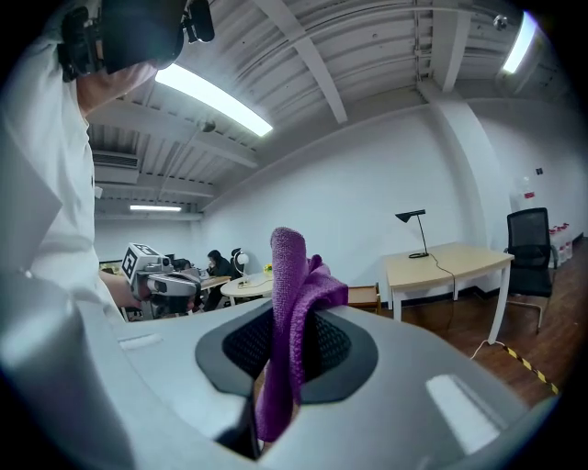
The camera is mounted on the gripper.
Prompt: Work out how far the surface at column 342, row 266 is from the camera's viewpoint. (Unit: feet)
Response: About 5.8 feet

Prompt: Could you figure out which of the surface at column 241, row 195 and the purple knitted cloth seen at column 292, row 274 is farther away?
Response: The surface at column 241, row 195

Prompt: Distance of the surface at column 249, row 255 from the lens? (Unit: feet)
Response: About 8.6 feet

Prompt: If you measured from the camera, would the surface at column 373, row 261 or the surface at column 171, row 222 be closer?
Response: The surface at column 373, row 261

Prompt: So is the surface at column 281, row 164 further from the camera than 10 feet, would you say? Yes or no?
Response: No

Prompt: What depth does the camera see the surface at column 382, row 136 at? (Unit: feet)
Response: About 4.6 feet

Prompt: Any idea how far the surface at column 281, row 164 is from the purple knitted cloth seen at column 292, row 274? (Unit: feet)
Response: About 8.0 feet

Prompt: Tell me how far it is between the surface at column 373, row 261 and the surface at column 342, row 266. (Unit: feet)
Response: About 1.3 feet

